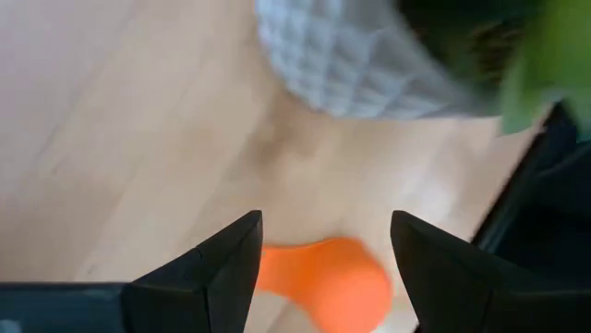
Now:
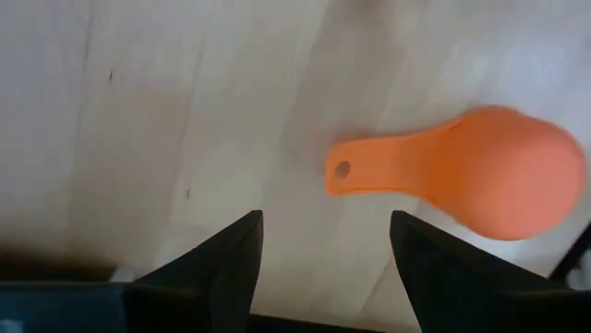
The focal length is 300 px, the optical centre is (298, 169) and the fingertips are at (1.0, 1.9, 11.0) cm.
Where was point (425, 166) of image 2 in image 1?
[295, 275]
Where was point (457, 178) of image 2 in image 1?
[312, 288]
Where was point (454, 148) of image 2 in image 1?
[314, 264]
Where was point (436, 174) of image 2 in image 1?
[301, 282]
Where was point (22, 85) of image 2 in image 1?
out of view
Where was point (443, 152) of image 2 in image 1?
[307, 265]
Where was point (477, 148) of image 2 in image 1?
[327, 268]
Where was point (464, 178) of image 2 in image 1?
[316, 289]
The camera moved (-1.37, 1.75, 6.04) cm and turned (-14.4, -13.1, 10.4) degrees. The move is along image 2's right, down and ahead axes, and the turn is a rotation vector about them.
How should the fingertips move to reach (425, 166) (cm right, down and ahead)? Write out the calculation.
Same point in image 1: (295, 275)
Lens distortion: small
Corrected for the turn = (295, 275) rotated by (14.4, 13.1, -10.4) degrees = (375, 190)
Shift in x = 375 − 425 = -50 px
Pixels from centre = 375 − 298 = 77 px
Depth = (focal length × move right − pixels from centre × move ahead) / shift = (300 × (-1.37) − 77 × 6.04) / (-50) = (-411 − 465.08) / (-50) = -876.08 / (-50) = 17.5 cm
Right of the camera = (x − centre x) × depth / focal length = (425 − 298) × 17.5 / 300 = 7.4 cm
Down from the camera = (y − centre y) × depth / focal length = (166 − 169) × 17.5 / 300 = -0.2 cm
Offset = (right, down, depth) − fingertips = (7.4, -0.2, 17.5) − (1.0, 1.9, 11.0) = (6.4, -2.1, 6.5) cm
Would closing now pinch that exact spot? no
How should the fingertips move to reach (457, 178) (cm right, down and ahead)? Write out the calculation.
Same point in image 1: (312, 288)
Lens distortion: small
Corrected for the turn = (312, 288) rotated by (14.4, 13.1, -10.4) degrees = (394, 200)
Shift in x = 394 − 457 = -63 px
Pixels from centre = 394 − 298 = 96 px
Depth = (focal length × move right − pixels from centre × move ahead) / shift = (300 × (-1.37) − 96 × 6.04) / (-63) = (-411 − 579.84) / (-63) = -990.84 / (-63) = 15.7 cm
Right of the camera = (x − centre x) × depth / focal length = (457 − 298) × 15.7 / 300 = 8.3 cm
Down from the camera = (y − centre y) × depth / focal length = (178 − 169) × 15.7 / 300 = 0.5 cm
Offset = (right, down, depth) − fingertips = (8.3, 0.5, 15.7) − (1.0, 1.9, 11.0) = (7.3, -1.4, 4.7) cm
Would closing now pinch that exact spot? no
